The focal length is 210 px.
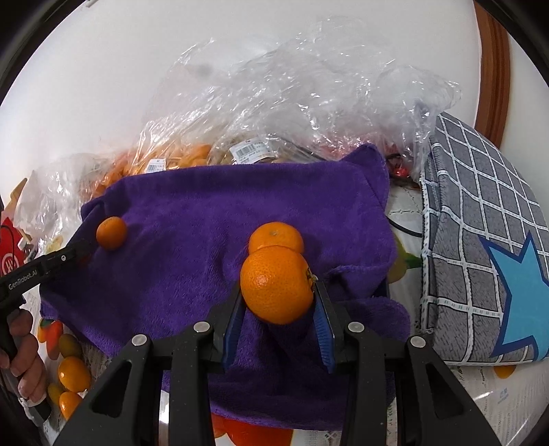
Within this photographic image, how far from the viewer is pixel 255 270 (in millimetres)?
102

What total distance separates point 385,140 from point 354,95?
0.194 ft

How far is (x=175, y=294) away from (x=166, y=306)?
1.3 cm

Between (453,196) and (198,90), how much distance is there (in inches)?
14.36

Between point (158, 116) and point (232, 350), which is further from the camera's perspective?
point (158, 116)

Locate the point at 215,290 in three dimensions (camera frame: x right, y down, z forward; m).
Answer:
(-0.047, 0.043, 0.149)

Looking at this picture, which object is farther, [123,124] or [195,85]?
[123,124]

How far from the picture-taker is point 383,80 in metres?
0.148

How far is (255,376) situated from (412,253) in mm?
163

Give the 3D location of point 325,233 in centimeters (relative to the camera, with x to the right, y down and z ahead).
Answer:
(4.1, 0.0, 18.0)

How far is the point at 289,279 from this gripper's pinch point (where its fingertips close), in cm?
3.4

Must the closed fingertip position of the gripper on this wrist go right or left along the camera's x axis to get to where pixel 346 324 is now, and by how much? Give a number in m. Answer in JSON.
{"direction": "right", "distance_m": 0.026}

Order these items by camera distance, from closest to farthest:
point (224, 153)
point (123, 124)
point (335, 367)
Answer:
point (335, 367)
point (224, 153)
point (123, 124)

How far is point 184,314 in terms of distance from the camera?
0.452 ft

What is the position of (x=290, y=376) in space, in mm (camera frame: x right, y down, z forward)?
(7, 83, 102)

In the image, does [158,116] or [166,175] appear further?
[158,116]

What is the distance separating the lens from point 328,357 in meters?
0.068

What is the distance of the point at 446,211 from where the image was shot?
0.454ft

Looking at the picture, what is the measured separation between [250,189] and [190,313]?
0.464 feet

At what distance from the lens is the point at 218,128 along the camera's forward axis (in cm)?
28.2

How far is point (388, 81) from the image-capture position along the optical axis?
0.145 meters

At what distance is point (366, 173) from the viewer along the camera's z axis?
19.3 centimetres

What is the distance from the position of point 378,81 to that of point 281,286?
0.208 m

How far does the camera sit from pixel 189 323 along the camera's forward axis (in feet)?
0.436

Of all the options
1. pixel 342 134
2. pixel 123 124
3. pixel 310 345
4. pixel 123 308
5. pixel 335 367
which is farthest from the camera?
pixel 123 124

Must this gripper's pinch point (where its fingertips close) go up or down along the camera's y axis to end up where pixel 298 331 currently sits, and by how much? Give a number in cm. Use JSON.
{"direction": "down", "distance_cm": 2.5}

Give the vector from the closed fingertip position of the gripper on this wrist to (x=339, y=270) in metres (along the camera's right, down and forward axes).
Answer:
(0.038, -0.012, 0.002)
